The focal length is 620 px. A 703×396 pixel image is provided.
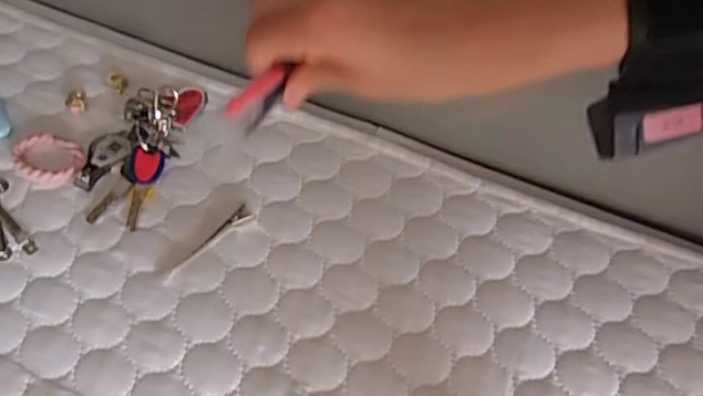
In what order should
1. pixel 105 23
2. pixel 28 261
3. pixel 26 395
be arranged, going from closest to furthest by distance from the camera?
pixel 26 395 → pixel 28 261 → pixel 105 23

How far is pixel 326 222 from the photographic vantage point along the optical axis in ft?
1.589

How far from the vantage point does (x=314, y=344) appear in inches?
17.05

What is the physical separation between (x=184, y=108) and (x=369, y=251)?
0.658 feet

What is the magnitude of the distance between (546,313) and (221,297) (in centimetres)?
23.7

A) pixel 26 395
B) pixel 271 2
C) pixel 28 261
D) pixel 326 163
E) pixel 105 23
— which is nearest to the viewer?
pixel 271 2

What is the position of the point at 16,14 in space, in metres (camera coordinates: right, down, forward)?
(-0.318, -0.173, 0.570)

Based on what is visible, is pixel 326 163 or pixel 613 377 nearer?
pixel 613 377

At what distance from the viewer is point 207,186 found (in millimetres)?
492

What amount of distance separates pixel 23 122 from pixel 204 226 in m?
0.190

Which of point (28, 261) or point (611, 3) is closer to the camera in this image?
point (611, 3)

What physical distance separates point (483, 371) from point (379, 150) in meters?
0.194

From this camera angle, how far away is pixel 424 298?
0.458 metres

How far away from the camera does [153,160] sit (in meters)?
0.480

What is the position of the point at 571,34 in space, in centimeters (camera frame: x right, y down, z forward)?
(9.4, -7.0, 27.3)

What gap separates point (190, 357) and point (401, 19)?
0.891ft

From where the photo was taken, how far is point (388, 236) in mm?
482

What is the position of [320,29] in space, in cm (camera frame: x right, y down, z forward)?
(-1.5, -7.7, 28.5)

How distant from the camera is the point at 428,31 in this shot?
283 mm

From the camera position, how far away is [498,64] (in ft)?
0.927

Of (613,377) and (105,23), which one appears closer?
(613,377)

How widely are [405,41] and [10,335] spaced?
34.1 centimetres

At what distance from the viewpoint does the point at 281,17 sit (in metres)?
0.301
